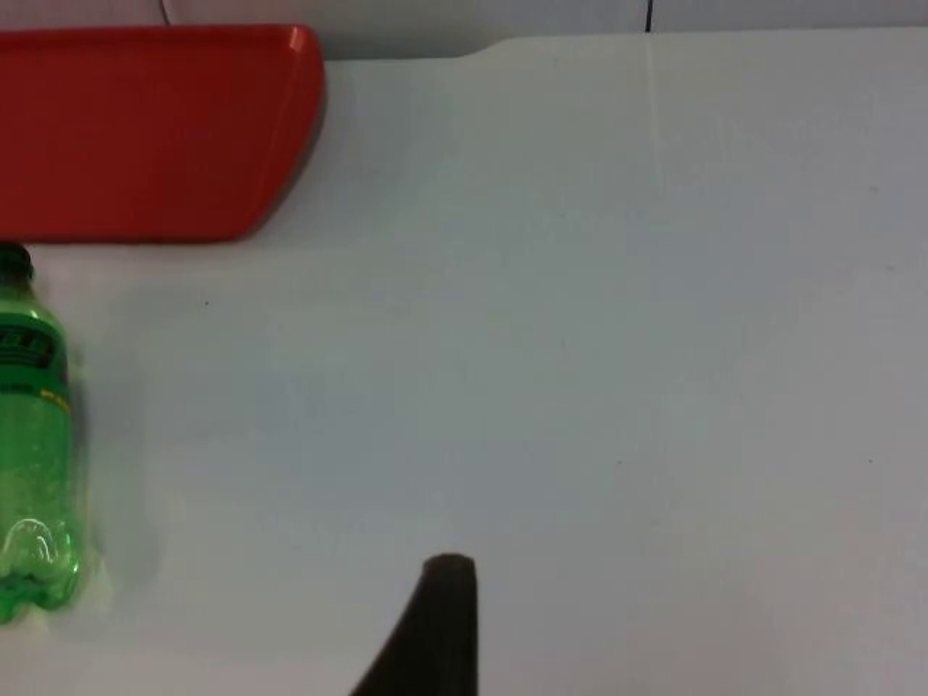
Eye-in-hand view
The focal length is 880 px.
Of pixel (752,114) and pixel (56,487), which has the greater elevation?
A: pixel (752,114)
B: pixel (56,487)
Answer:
B
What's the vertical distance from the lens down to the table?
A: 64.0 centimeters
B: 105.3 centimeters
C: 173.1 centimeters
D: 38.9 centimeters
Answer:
D
